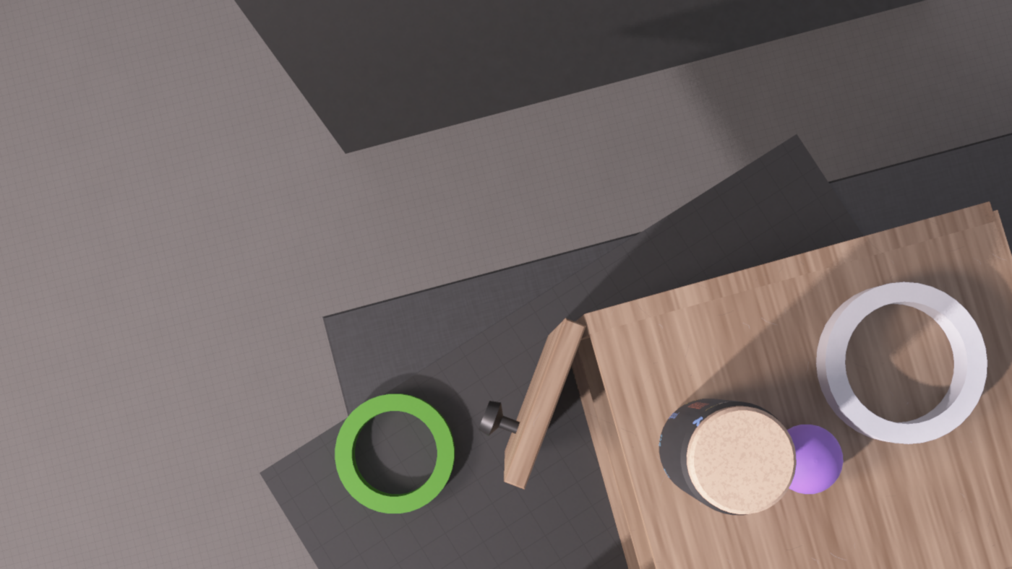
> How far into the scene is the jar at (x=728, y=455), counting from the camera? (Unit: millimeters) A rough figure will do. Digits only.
701
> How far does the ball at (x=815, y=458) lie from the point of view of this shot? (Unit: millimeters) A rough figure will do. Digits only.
786
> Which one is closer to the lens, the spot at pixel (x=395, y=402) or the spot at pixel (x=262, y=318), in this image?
spot at pixel (x=395, y=402)
